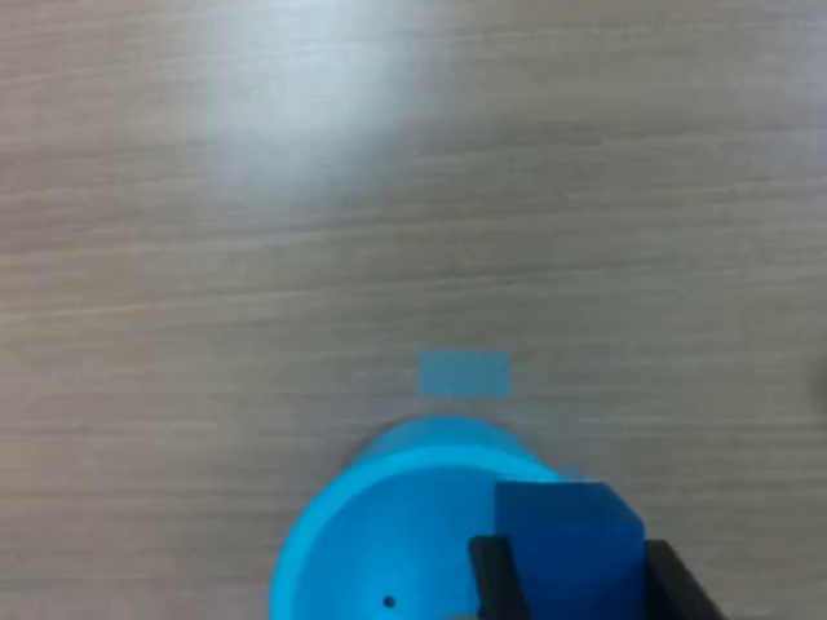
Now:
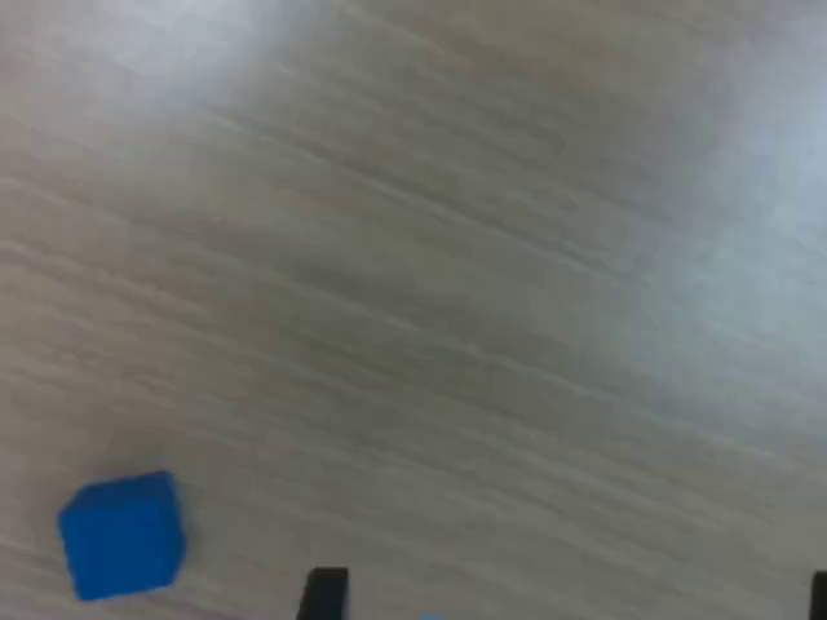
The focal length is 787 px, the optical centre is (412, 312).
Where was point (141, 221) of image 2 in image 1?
[826, 127]
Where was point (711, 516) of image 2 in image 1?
out of view
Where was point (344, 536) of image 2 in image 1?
out of view
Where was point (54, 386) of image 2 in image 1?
[805, 283]
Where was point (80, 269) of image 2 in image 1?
[793, 183]
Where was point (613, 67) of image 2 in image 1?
out of view
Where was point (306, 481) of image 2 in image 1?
out of view
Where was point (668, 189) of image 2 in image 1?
out of view
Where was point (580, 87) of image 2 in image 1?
out of view
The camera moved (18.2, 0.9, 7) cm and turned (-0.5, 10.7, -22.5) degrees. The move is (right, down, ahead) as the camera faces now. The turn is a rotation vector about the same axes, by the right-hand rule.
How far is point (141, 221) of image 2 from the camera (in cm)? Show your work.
In image 1: (826, 127)
Lens distortion: small
Corrected for the turn = (826, 127) rotated by (0.5, -10.7, 22.5) degrees = (693, 267)
Shift in x = 693 − 141 = 552 px
Pixels from centre = 693 − 412 = 281 px
Depth = (focal length × move right − pixels from centre × move ahead) / shift = (787 × 18.2 − 281 × 7) / 552 = (14323.4 − 1967) / 552 = 12356.4 / 552 = 22.4 cm
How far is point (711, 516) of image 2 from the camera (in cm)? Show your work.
In image 1: out of view, so can't triangulate
Depth by eye ≈ 26.0 cm
